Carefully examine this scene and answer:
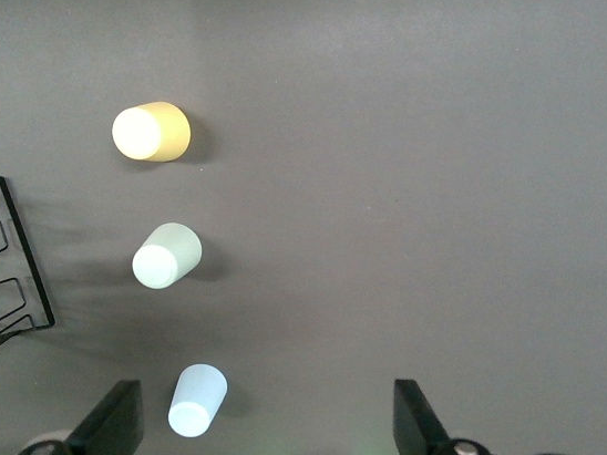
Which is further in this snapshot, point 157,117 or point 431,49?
point 431,49

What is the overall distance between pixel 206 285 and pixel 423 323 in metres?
0.32

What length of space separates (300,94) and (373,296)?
0.29 metres

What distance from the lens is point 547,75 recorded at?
0.55 metres

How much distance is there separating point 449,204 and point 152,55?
43.0 cm

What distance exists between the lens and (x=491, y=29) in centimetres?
53.4

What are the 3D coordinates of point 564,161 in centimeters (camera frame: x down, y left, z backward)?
(-8.6, -34.0, -57.1)

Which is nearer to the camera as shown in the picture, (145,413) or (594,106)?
(594,106)

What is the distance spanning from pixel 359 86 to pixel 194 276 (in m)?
0.34

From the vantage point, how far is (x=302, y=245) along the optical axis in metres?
0.60

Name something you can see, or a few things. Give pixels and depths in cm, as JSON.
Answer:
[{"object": "blue cup", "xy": [198, 401], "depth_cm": 56.8}, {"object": "yellow cup", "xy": [152, 132], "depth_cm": 47.7}, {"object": "mint cup", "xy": [166, 256], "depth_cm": 50.8}]

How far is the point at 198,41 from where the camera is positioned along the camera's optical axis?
1.752 feet

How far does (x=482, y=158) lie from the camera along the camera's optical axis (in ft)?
1.87

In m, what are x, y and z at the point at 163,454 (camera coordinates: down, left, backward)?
(0.373, 0.230, -0.678)

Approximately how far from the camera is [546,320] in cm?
62.4

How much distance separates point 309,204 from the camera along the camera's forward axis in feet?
1.91

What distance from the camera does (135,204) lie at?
581mm
